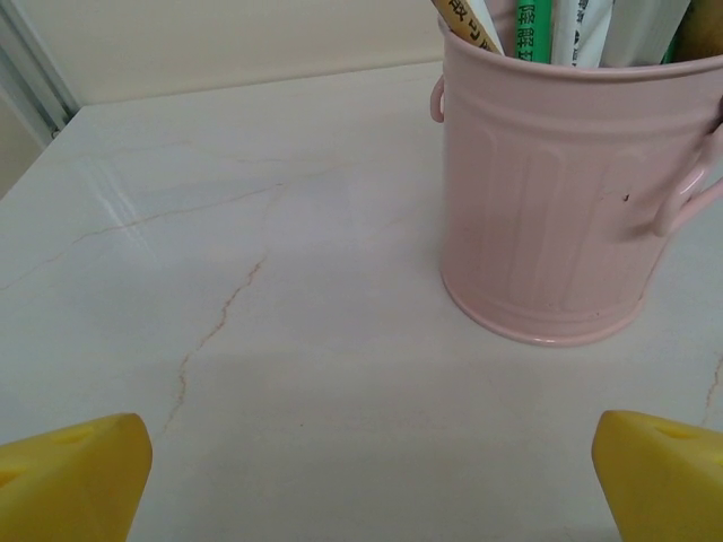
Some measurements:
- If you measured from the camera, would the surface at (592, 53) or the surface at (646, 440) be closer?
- the surface at (646, 440)
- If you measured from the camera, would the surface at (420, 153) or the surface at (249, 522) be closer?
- the surface at (249, 522)
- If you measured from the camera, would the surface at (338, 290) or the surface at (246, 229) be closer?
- the surface at (338, 290)
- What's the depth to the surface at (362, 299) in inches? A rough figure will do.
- 8 inches
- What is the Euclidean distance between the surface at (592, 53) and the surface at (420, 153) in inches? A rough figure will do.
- 6 inches
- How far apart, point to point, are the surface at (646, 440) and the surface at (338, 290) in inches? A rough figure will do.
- 6 inches
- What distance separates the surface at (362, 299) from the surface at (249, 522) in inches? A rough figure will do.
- 4 inches
